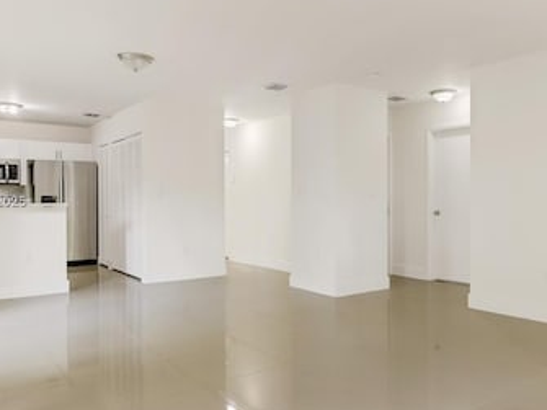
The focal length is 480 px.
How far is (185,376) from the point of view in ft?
10.8

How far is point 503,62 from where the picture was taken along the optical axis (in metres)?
4.53

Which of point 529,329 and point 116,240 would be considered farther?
point 116,240

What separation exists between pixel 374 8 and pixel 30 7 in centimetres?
249

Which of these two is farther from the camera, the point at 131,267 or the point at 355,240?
the point at 131,267

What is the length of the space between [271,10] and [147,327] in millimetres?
2981

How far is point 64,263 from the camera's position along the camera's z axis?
644 centimetres

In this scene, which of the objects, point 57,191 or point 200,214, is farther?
point 57,191

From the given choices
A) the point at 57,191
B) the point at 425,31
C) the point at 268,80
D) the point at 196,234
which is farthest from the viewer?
the point at 57,191

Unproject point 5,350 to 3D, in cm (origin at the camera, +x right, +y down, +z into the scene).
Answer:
(-204, 113, 404)

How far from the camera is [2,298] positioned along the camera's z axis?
6158mm

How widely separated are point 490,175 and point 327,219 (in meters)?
2.01

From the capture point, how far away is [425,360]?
335cm

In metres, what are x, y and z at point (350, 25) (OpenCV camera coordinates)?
(0.62, -1.43, 3.72)

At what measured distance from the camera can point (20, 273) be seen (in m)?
6.26

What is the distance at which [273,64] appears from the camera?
16.1 ft

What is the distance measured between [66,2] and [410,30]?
2.57 meters

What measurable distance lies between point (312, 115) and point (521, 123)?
8.42 feet

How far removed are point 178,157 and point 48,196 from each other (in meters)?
3.24

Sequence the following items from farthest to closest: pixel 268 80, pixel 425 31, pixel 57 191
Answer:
pixel 57 191 > pixel 268 80 > pixel 425 31

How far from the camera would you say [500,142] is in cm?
461

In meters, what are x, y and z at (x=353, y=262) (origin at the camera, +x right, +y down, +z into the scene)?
(1.02, 0.71, 5.82)

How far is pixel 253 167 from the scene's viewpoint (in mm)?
8827
